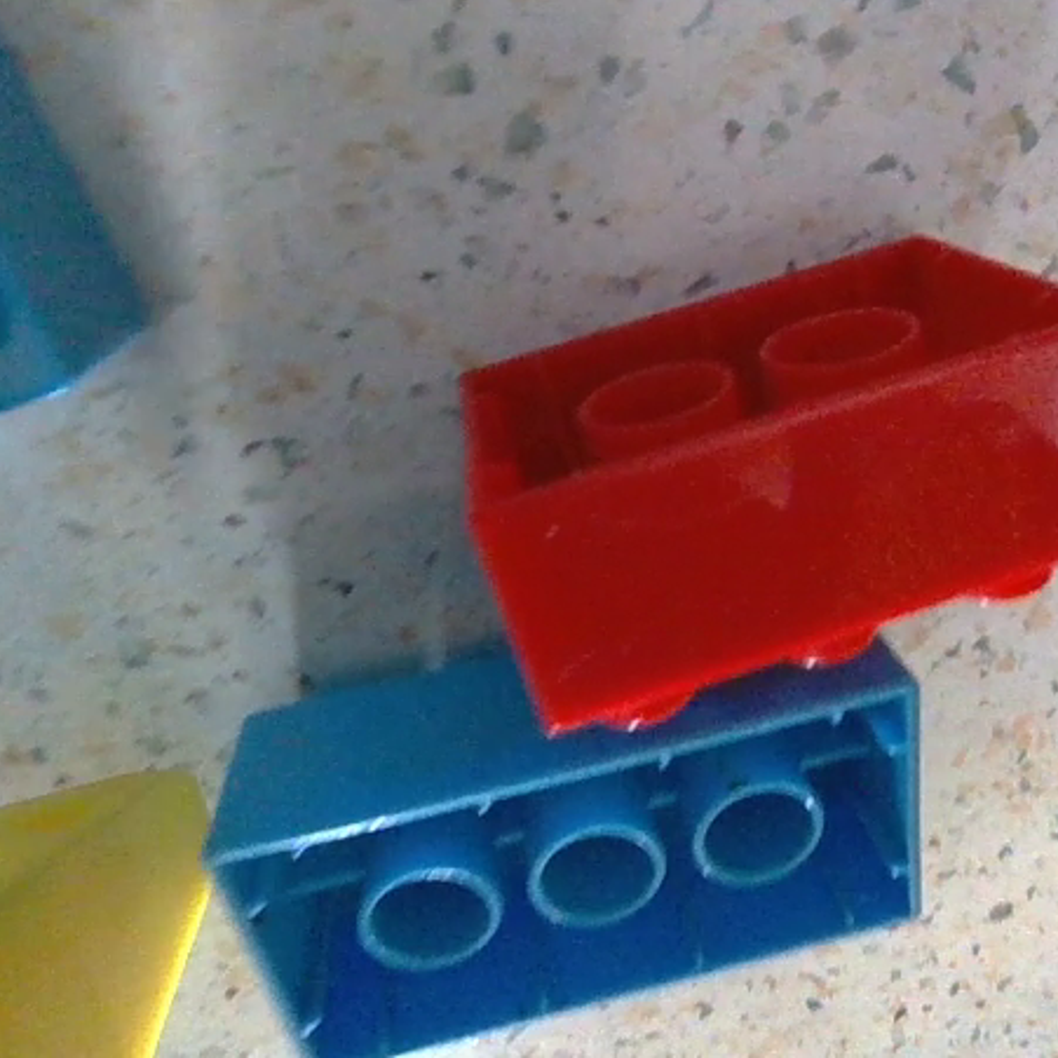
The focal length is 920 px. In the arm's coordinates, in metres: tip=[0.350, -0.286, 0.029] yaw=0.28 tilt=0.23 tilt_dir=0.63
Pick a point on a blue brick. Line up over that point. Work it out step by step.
Blue brick: pixel (582, 871)
Spot straight below the gripper: (640, 829)
Error right in the picture: about -0.006 m
Error up in the picture: about 0.000 m
Picture right, in the arm's axes = (cos(yaw), sin(yaw)) = (cos(0.28), sin(0.28)) = (0.961, 0.276)
Picture up, in the arm's axes = (-sin(yaw), cos(yaw)) = (-0.276, 0.961)
Move = error right * picture right + error up * picture up = -0.006 * (0.961, 0.276) + 0.000 * (-0.276, 0.961) = (-0.006, -0.002) m
Target = tip + move = (0.350, -0.286) + (-0.006, -0.002) = (0.344, -0.288) m
Length of the move = sqrt((-0.006)^2 + (-0.002)^2) = 0.006 m
Lined up already (within 0.02 m)? 0.006 < 0.02, so yes
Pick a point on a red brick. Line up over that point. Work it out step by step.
Red brick: pixel (817, 496)
Spot straight below the gripper: (640, 829)
Error right in the picture: about 0.009 m
Error up in the picture: about 0.043 m
Picture right, in the arm's axes = (cos(yaw), sin(yaw)) = (cos(0.28), sin(0.28)) = (0.961, 0.276)
Picture up, in the arm's axes = (-sin(yaw), cos(yaw)) = (-0.276, 0.961)
Move = error right * picture right + error up * picture up = 0.009 * (0.961, 0.276) + 0.043 * (-0.276, 0.961) = (-0.003, 0.044) m
Target = tip + move = (0.350, -0.286) + (-0.003, 0.044) = (0.347, -0.242) m
Length of the move = sqrt((-0.003)^2 + 0.044^2) = 0.044 m
Lined up already (within 0.02 m)? 0.044 >= 0.02, so no
